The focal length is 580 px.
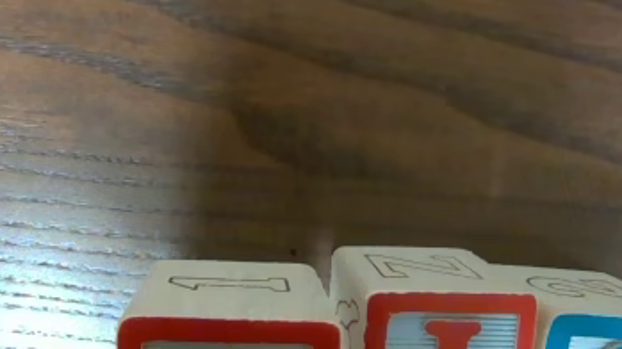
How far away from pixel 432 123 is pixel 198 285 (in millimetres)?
63

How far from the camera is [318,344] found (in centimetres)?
7.9

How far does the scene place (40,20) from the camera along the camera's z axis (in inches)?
4.42

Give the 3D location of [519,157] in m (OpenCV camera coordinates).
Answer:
(0.044, -0.003, 0.132)

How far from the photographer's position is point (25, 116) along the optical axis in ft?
0.374

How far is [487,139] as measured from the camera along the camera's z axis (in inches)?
5.12

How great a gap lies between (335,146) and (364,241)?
22 mm

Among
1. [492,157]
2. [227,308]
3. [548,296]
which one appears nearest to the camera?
[227,308]

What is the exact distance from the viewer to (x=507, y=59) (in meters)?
0.129

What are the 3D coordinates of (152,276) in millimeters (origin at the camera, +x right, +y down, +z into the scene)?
(-27, 17, 94)

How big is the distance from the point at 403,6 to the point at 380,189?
1.50 inches

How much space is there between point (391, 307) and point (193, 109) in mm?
56

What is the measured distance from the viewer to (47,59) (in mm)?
113

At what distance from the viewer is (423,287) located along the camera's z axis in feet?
0.332

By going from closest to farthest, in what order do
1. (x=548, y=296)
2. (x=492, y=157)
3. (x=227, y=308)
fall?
(x=227, y=308)
(x=548, y=296)
(x=492, y=157)

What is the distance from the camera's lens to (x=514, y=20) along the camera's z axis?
12.8 cm

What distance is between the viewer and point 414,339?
0.100 metres

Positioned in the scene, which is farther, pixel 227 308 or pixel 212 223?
pixel 212 223

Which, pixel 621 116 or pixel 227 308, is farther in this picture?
pixel 621 116

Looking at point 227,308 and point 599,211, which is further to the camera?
point 599,211

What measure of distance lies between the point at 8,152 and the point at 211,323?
0.222 ft

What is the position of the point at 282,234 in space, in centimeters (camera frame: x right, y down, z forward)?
(-0.7, 1.3, 12.6)
